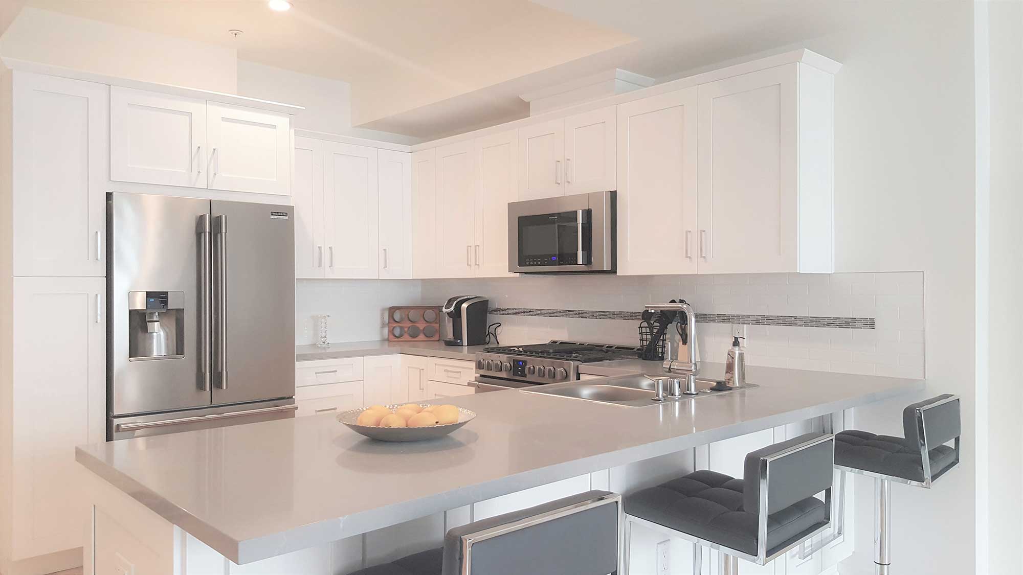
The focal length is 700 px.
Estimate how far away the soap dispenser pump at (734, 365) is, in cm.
266.4
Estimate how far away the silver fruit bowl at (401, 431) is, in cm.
168.7
